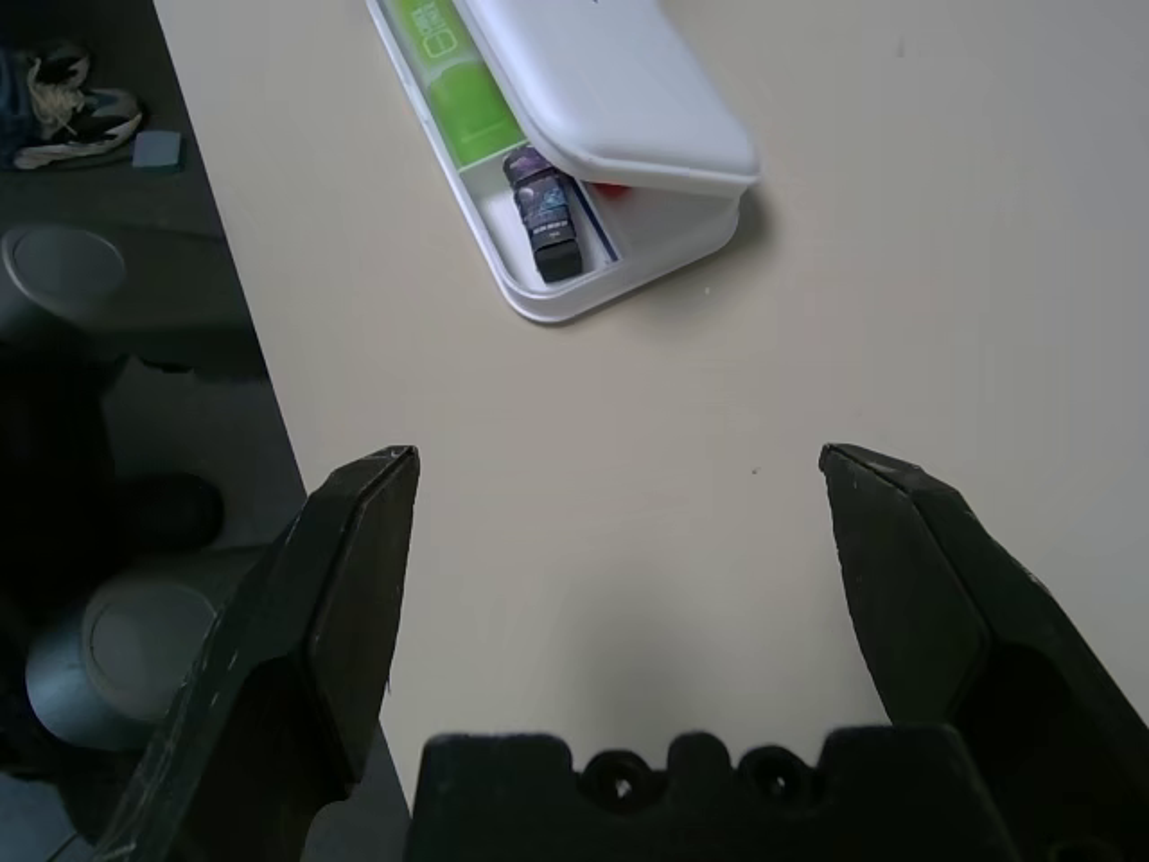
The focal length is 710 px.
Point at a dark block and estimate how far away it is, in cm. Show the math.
Location: (544, 196)
Endpoints: (522, 220), (570, 204)
Apparent size = sqrt((570 - 522)^2 + (220 - 204)^2) = 51 px
Physical size ≈ 1.7 cm
Depth = focal length * physical size / apparent size = 710 * 1.7 / 51 = 23.7 cm
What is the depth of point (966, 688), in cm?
7.9
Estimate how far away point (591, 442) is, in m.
0.222
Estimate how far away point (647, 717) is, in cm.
19.3
